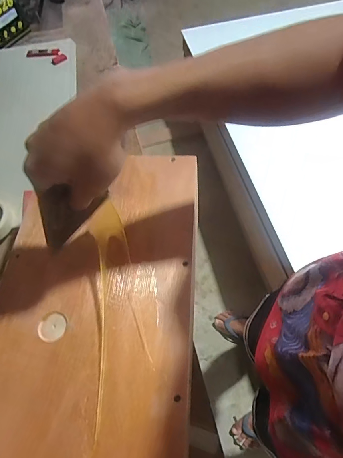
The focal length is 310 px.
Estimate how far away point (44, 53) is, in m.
0.940
